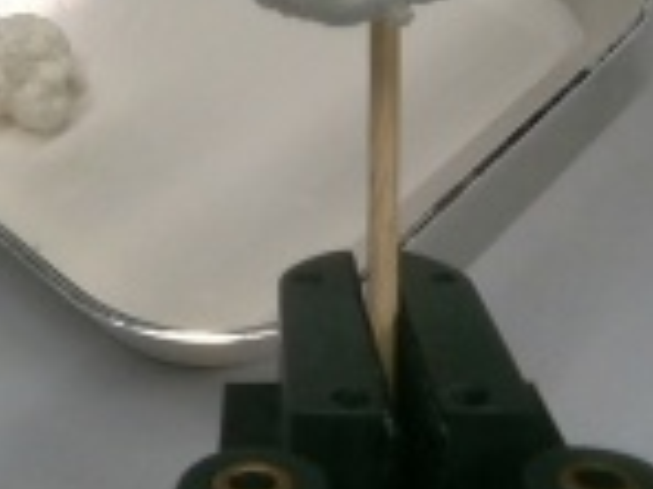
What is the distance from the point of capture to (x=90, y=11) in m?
0.205

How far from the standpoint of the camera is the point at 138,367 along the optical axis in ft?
0.504

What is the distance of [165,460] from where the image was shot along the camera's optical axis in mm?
144

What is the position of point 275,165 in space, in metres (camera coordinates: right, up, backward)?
(-0.010, 0.015, -0.183)

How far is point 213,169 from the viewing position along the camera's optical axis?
7.10 inches

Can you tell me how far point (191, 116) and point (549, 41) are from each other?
0.083 metres

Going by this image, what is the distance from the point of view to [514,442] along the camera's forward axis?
0.075 metres

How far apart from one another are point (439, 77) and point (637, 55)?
0.163 feet

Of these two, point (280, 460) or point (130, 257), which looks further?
point (130, 257)

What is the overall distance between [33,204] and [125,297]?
2.6 centimetres

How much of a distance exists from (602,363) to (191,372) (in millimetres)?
70

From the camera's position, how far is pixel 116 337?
143 mm

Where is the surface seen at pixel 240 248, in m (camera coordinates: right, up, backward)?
(-0.016, -0.001, -0.169)

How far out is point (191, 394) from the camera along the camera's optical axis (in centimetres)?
15.1

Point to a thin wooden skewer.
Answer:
(386, 134)

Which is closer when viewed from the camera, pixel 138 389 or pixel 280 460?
pixel 280 460

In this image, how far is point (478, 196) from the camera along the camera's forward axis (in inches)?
7.38
